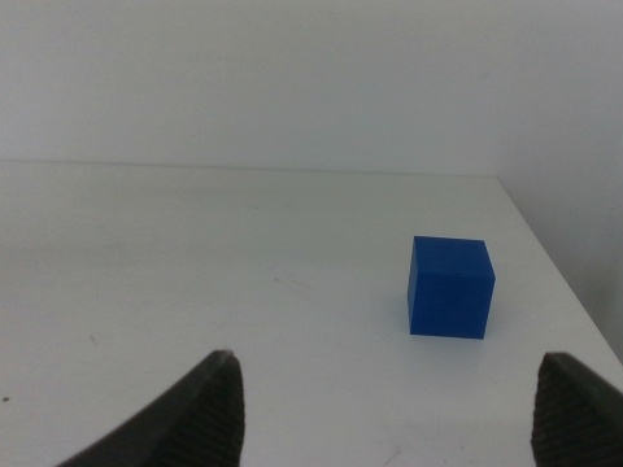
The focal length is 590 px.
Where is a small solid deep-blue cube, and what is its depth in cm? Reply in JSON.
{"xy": [448, 286], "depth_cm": 37.0}
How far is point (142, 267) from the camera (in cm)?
45.0
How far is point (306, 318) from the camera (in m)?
0.404
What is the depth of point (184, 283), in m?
0.433
